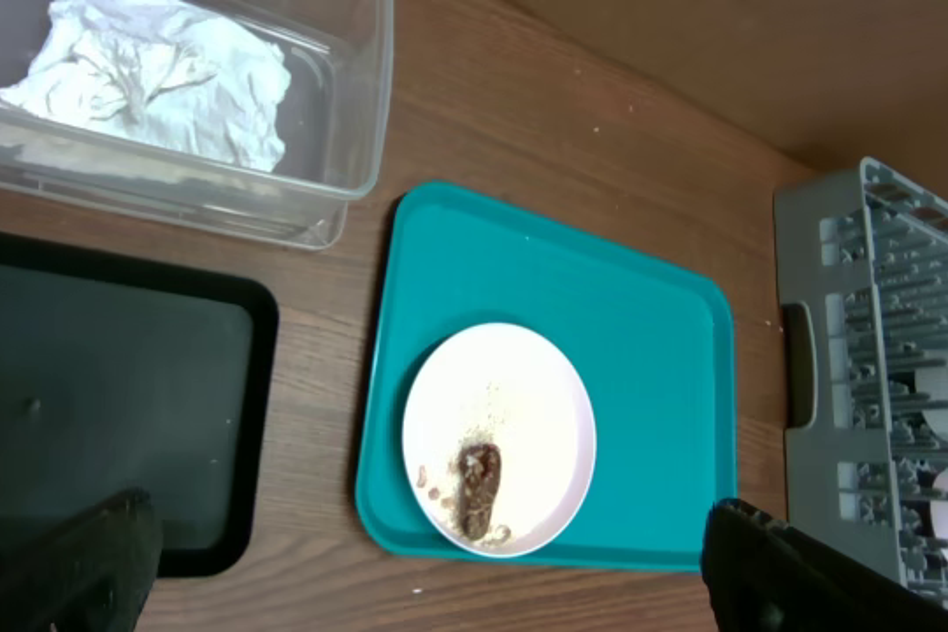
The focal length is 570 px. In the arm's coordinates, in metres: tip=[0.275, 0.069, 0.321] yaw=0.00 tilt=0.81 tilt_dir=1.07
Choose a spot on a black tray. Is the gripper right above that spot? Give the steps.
Black tray: pixel (71, 360)
Going straight down, the gripper lands at: (212, 465)
Gap right in the picture ≈ -0.090 m
Gap up in the picture ≈ 0.064 m
Picture right, in the arm's axes = (cos(yaw), sin(yaw)) = (cos(0.00), sin(0.00)) = (1.000, 0.000)
Picture up, in the arm's axes = (-sin(yaw), cos(yaw)) = (0.000, 1.000)
Move = gap right × picture right + gap up × picture up = -0.090 × (1.000, 0.000) + 0.064 × (0.000, 1.000) = (-0.090, 0.064) m
New position = tip + move = (0.275, 0.069) + (-0.090, 0.064) = (0.185, 0.133) m
Distance to move = √((-0.090)² + 0.064²) = 0.110 m
Lined up (within 0.02 m)? 0.110 ≥ 0.02, so no
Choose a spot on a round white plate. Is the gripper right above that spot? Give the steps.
Round white plate: pixel (495, 383)
Going straight down, the gripper lands at: (212, 465)
Gap right in the picture ≈ 0.219 m
Gap up in the picture ≈ 0.067 m
Picture right, in the arm's axes = (cos(yaw), sin(yaw)) = (cos(0.00), sin(0.00)) = (1.000, 0.000)
Picture up, in the arm's axes = (-sin(yaw), cos(yaw)) = (0.000, 1.000)
Move = gap right × picture right + gap up × picture up = 0.219 × (1.000, 0.000) + 0.067 × (0.000, 1.000) = (0.219, 0.067) m
New position = tip + move = (0.275, 0.069) + (0.219, 0.067) = (0.494, 0.136) m
Distance to move = √(0.219² + 0.067²) = 0.229 m
Lined up (within 0.02 m)? 0.229 ≥ 0.02, so no
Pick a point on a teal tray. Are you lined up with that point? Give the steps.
Teal tray: pixel (488, 264)
Going straight down, the gripper lands at: (212, 465)
Gap right in the picture ≈ 0.218 m
Gap up in the picture ≈ 0.174 m
Picture right, in the arm's axes = (cos(yaw), sin(yaw)) = (cos(0.00), sin(0.00)) = (1.000, 0.000)
Picture up, in the arm's axes = (-sin(yaw), cos(yaw)) = (0.000, 1.000)
Move = gap right × picture right + gap up × picture up = 0.218 × (1.000, 0.000) + 0.174 × (0.000, 1.000) = (0.218, 0.174) m
New position = tip + move = (0.275, 0.069) + (0.218, 0.174) = (0.493, 0.243) m
Distance to move = √(0.218² + 0.174²) = 0.279 m
Lined up (within 0.02 m)? 0.279 ≥ 0.02, so no
